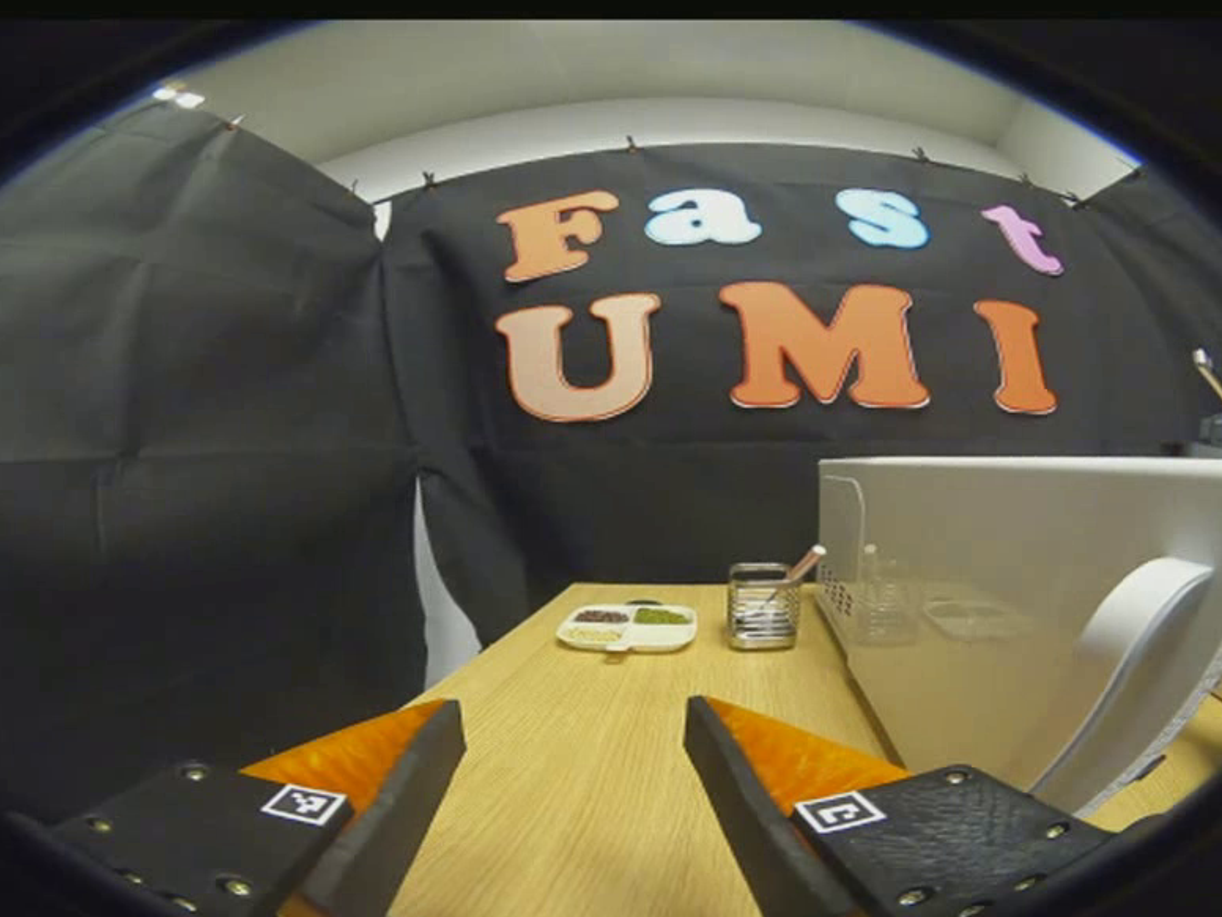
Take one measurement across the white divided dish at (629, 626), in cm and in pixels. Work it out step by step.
True size ≈ 17.0 cm
Edges: (558, 627), (696, 627)
Apparent size = 696 - 558 = 138 px
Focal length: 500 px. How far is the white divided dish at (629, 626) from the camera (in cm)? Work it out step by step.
Depth = focal length · true size / apparent size = 500 · 17.0 / 138 = 61.6 cm
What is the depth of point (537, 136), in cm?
107.3
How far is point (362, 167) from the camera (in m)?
1.25
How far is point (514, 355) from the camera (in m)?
0.98
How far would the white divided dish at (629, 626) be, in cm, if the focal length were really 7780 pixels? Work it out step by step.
Depth = focal length · true size / apparent size = 7780 · 17.0 / 138 = 958.4 cm
